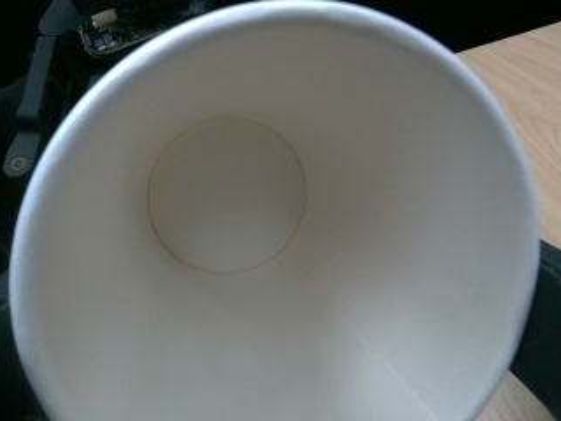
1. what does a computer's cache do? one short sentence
It keeps recently or frequently used data in fast storage so it can be accessed more quickly.
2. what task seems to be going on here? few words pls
Looking into or handling a cup
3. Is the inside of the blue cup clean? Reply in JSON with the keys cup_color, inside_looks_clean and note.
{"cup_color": "white", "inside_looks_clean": true, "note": "The cup is white, not blue."}
4. Does the gap between the lens and pixel (28, 164) exceed 9 centimeters? Return a boolean.
true
5. Camera distance of the cup at (274, 255)? Report lengths in cm. Round it.
13 centimeters
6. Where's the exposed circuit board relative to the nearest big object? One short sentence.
The circuit board is behind the rim of the white cup, at the upper left.
